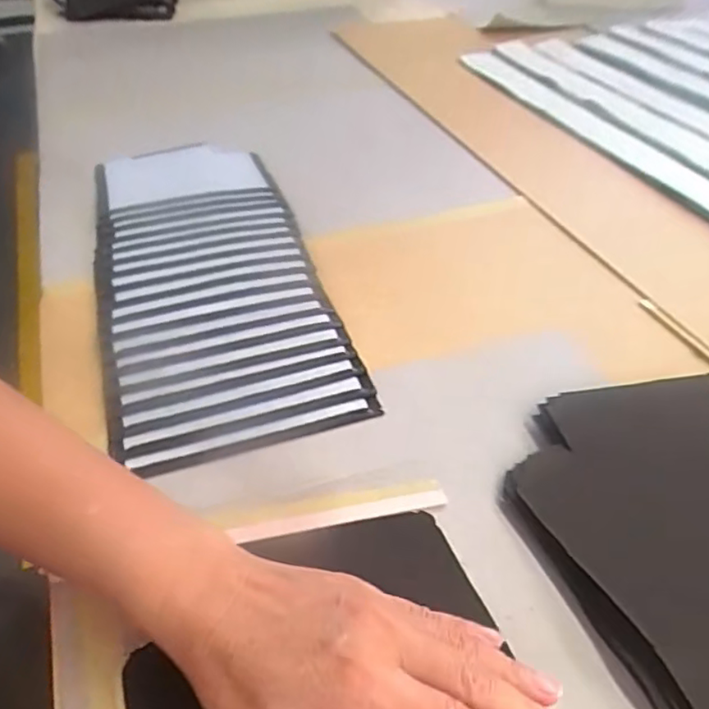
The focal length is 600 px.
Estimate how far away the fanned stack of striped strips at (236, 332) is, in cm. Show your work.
Edge pixels: (173, 148), (253, 448)
True size ≈ 25.6 cm
Size in the image = sqrt((253 - 173)^2 + (448 - 148)^2) = 310 px
Depth = focal length * true size / size in the image = 600 * 25.6 / 310 = 49.5 cm
